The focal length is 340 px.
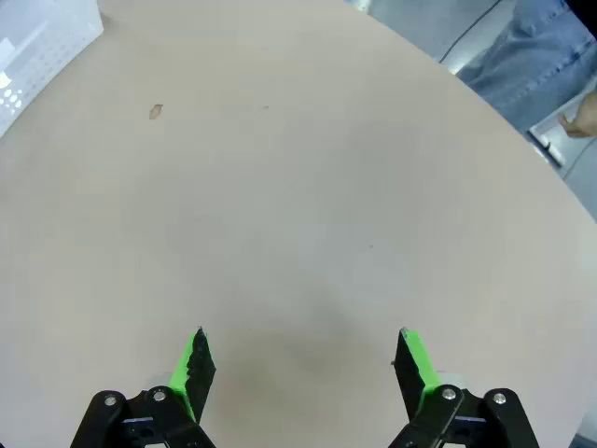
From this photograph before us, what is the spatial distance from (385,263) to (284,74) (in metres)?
0.19

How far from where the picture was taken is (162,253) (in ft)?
0.79

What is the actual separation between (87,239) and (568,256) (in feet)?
1.57

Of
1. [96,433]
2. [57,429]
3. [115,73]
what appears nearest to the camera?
[96,433]

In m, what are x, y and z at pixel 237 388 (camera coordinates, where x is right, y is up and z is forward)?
(-0.047, -0.112, 0.231)

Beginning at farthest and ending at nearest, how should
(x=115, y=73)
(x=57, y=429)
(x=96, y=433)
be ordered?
(x=115, y=73) → (x=57, y=429) → (x=96, y=433)

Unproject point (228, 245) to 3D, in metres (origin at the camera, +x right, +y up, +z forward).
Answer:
(-0.054, -0.006, 0.250)

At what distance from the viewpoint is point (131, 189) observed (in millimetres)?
246

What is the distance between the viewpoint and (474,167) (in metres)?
0.30

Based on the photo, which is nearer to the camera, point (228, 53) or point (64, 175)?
point (64, 175)

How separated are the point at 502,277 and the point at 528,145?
16.3 centimetres

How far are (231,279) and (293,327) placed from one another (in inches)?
2.27

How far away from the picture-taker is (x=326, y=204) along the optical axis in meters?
0.27

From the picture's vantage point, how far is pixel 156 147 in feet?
0.84

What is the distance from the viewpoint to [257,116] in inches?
10.71

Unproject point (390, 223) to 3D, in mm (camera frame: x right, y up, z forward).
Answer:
(74, 11, 271)

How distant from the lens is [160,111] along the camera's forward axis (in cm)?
26.1

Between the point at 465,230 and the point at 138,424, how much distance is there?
0.945ft

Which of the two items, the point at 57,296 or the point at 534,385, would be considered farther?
the point at 534,385

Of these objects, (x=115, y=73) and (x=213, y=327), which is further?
(x=115, y=73)

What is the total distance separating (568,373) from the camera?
275 millimetres

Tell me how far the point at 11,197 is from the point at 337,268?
0.30 m

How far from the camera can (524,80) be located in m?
0.48
